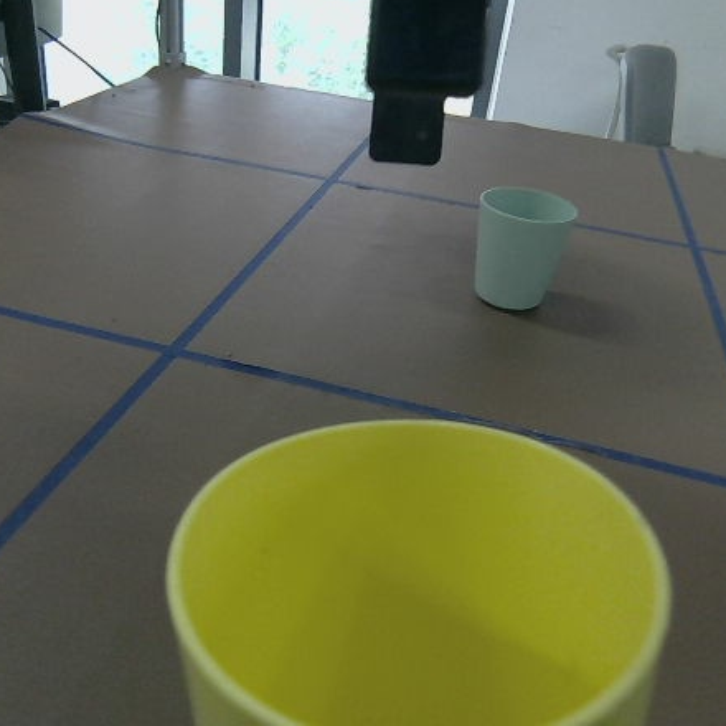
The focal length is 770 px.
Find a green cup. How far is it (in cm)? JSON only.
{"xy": [523, 246], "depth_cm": 60.6}
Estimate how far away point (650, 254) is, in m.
0.78
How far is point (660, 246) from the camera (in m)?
0.80
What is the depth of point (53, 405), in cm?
47.1
